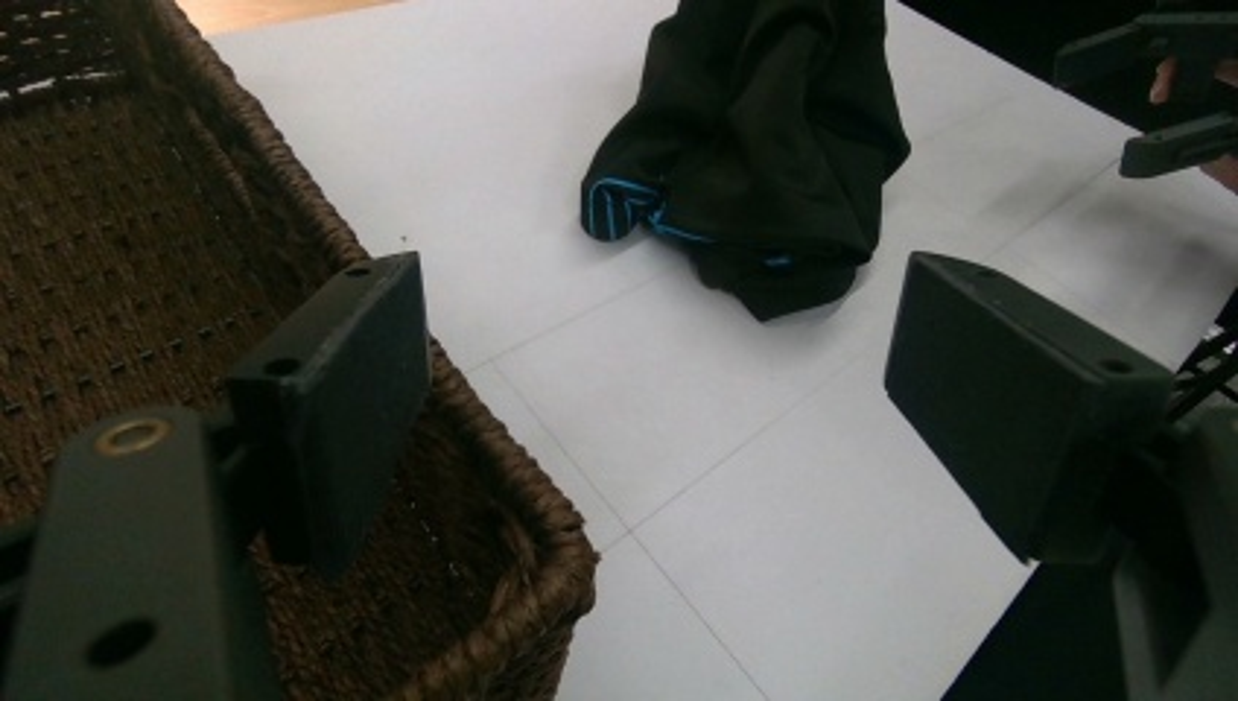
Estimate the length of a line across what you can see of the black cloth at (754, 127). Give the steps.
Physical span ~ 14.3 cm
Endpoints: (642, 75), (880, 187)
Apparent span = sqrt((880 - 642)**2 + (187 - 75)**2) = 263 px
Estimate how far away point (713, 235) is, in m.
0.297
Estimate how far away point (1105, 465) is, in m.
0.072
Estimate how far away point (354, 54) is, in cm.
38.9
